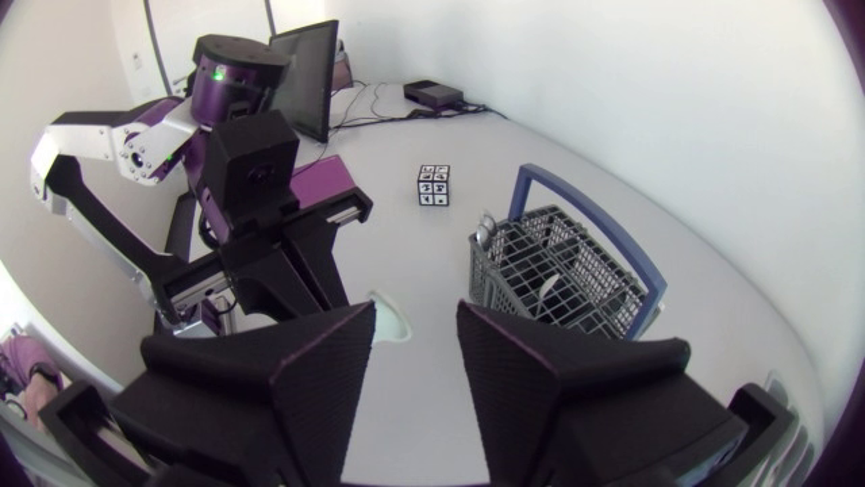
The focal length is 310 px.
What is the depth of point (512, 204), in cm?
37.4
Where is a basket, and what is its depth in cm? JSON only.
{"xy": [595, 276], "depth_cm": 31.2}
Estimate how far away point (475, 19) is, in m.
0.843
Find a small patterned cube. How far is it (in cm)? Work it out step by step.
Pixel: (435, 184)
Edge pixels: (433, 165), (433, 206)
Size in the image = 206 - 165 = 41 px
True size ~ 8.2 cm
Depth = focal length * true size / size in the image = 310 * 8.2 / 41 = 62.0 cm
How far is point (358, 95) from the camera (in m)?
1.268
